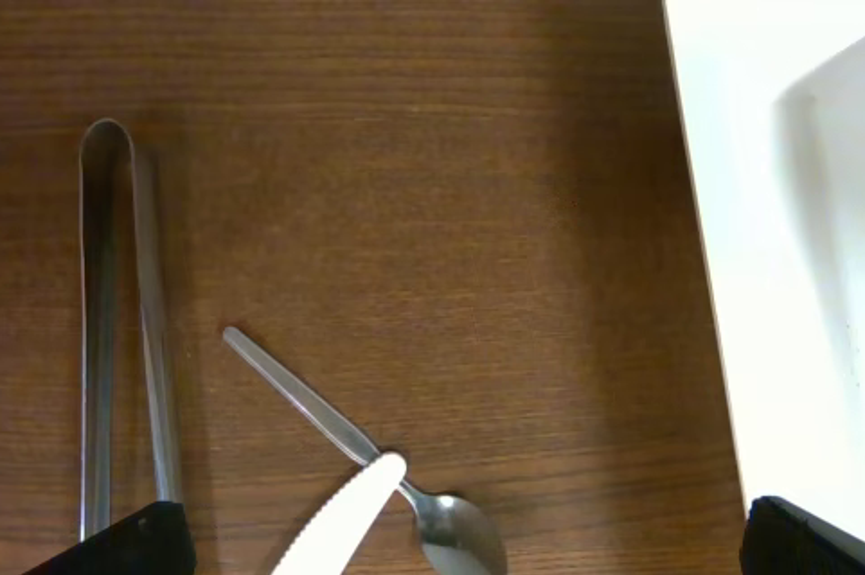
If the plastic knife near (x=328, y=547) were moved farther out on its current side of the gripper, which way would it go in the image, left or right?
left
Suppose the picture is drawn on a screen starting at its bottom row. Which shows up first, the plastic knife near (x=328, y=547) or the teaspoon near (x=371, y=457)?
the plastic knife
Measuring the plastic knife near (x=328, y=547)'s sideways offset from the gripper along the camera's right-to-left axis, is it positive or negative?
positive
